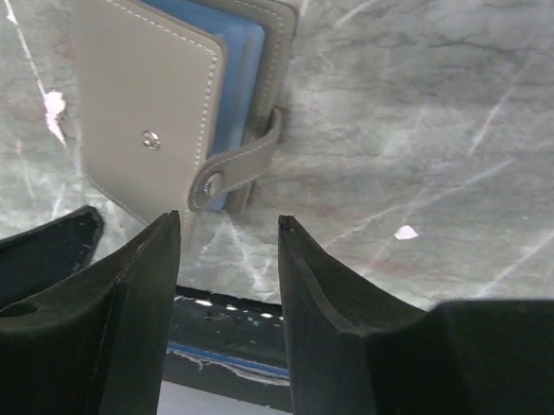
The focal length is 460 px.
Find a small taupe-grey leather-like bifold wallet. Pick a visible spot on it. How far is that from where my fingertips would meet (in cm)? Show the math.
Where the fingertips would meet: pixel (226, 221), depth ~ 14.9 cm
Small taupe-grey leather-like bifold wallet: pixel (184, 40), depth ~ 14.1 cm
Forward = object depth - fingertip depth = 14.1 - 14.9 = -0.8 cm
Right of the fingertips ~ -1.3 cm
Down from the fingertips ~ -5.6 cm
Distance = sqrt(forward**2 + right**2 + down**2) = sqrt((-0.8)**2 + (-1.3)**2 + (-5.6)**2) = 5.8 cm
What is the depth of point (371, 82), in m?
0.168
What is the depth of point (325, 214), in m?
0.216
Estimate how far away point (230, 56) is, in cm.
15.3
